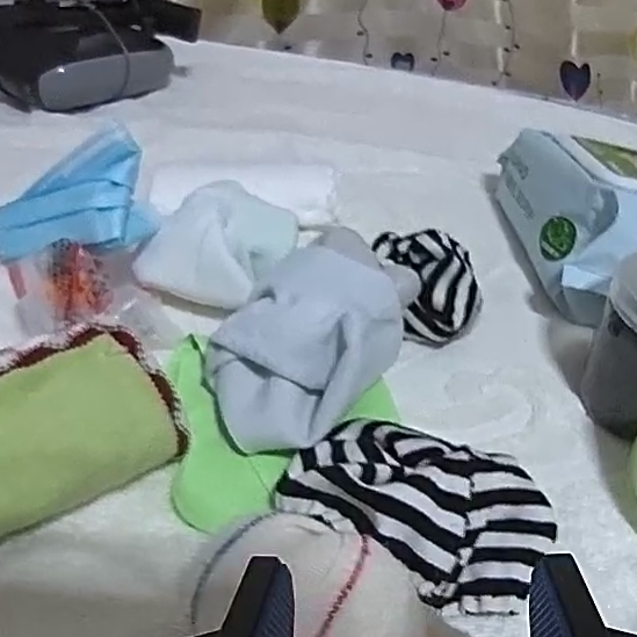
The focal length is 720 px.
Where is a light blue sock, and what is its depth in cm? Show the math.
Location: (303, 345)
Edges: (227, 433), (378, 263)
Apparent span = sqrt((378 - 227)^2 + (433 - 263)^2) = 227 px
Actual span: about 7.7 cm
Distance = focal length * actual span / apparent span = 720 * 7.7 / 227 = 24.4 cm
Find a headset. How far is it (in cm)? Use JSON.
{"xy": [71, 66], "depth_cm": 41.9}
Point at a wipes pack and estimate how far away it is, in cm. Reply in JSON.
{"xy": [583, 205], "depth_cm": 33.3}
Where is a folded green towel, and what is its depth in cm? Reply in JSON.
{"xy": [1, 449], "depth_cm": 18.3}
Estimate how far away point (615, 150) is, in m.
0.378
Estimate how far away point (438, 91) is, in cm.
59.8
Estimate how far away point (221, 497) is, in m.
0.219
